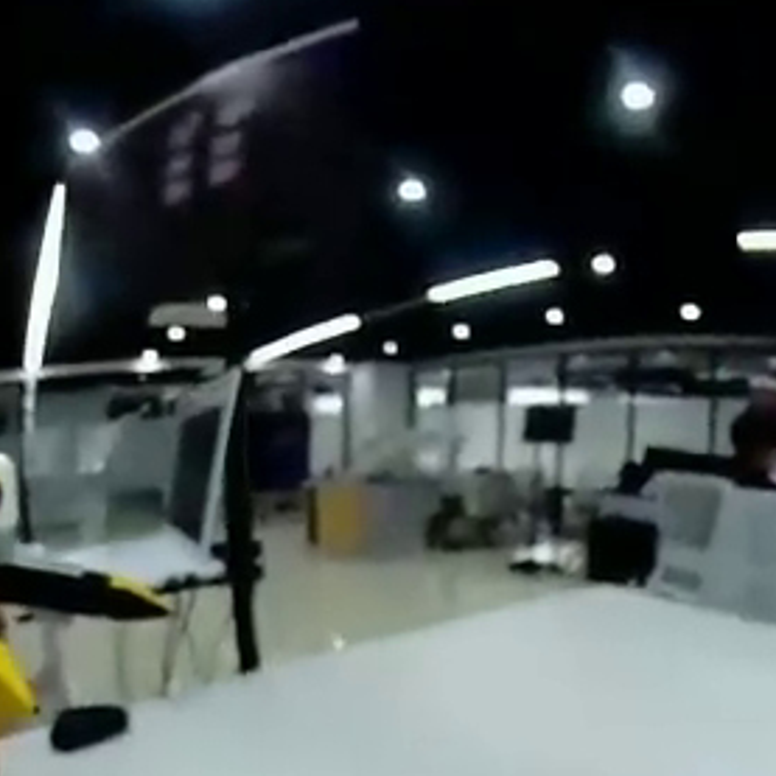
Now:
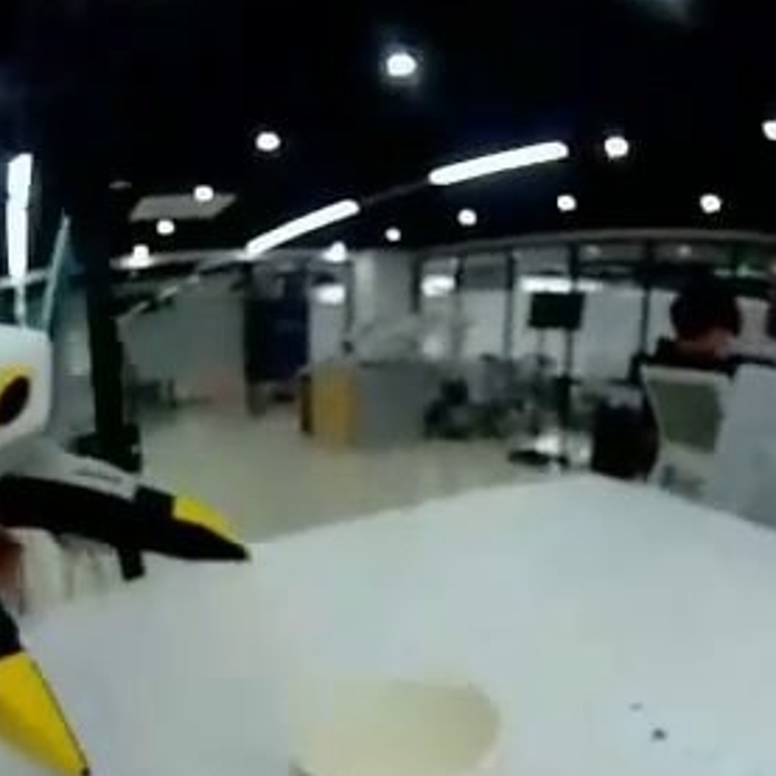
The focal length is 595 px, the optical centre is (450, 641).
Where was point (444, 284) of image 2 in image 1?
[438, 395]
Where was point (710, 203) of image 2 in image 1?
[690, 311]
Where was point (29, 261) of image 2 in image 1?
[44, 357]
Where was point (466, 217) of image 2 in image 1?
[460, 331]
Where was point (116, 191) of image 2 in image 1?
[131, 298]
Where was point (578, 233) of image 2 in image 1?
[566, 344]
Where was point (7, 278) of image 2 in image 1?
[21, 371]
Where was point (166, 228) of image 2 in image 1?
[177, 334]
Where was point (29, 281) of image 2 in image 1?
[42, 376]
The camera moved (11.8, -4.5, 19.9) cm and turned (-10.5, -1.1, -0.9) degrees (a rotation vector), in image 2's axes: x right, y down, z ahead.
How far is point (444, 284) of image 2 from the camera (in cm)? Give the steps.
Same point in image 1: (438, 395)
Lens distortion: too large to triangulate
Depth ~ 531.0 cm
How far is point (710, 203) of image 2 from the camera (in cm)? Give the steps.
Same point in image 1: (690, 311)
Lens distortion: too large to triangulate
Depth ~ 361.0 cm
